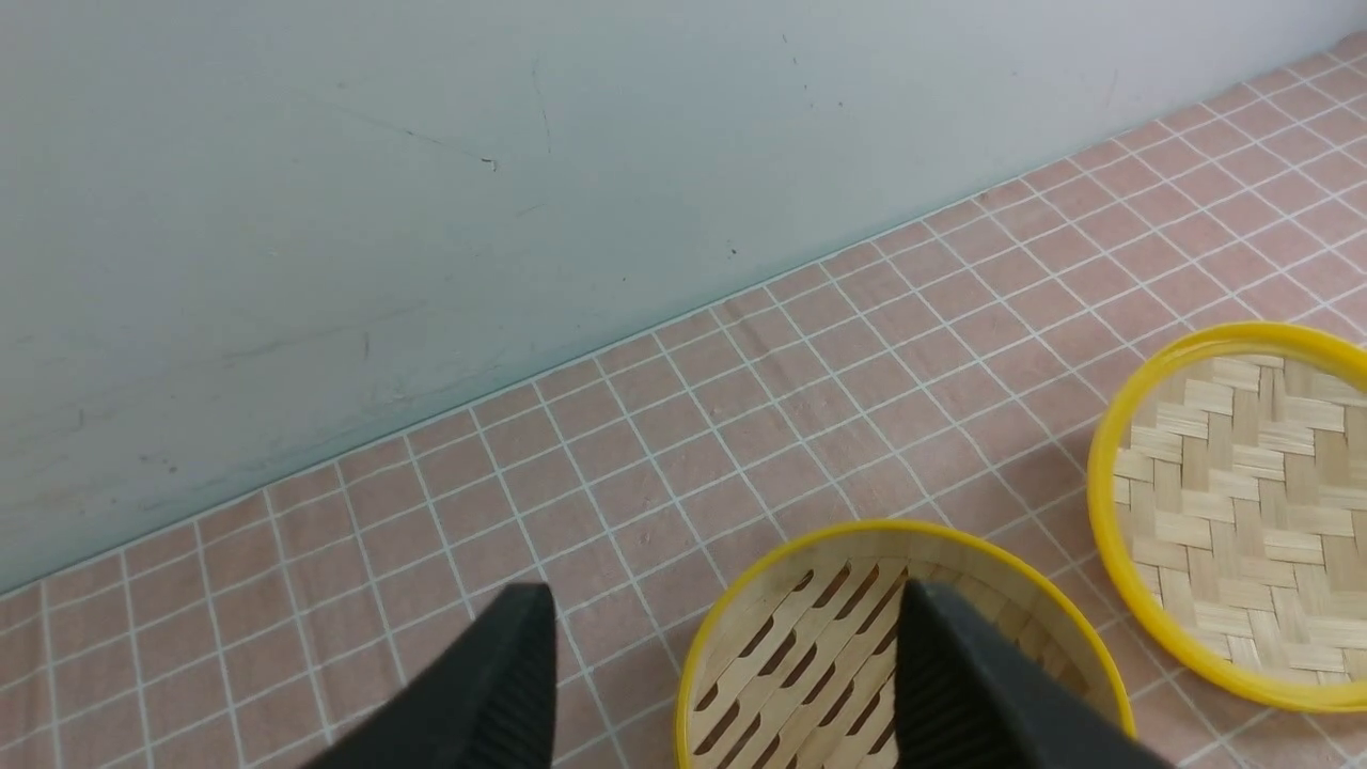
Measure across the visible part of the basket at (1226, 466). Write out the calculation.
Physical size ≈ 21.1 cm
Edge pixels: (1227, 326), (1227, 689)
Apparent size = 689 - 326 = 363 px
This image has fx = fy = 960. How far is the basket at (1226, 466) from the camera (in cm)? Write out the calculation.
Distance from the camera = focal length * physical size / apparent size = 960 * 21.1 / 363 = 55.8 cm
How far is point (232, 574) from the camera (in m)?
0.62
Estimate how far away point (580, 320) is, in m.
0.69
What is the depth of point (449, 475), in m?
0.65
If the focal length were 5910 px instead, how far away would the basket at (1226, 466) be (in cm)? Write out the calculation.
Distance from the camera = focal length * physical size / apparent size = 5910 * 21.1 / 363 = 343.5 cm
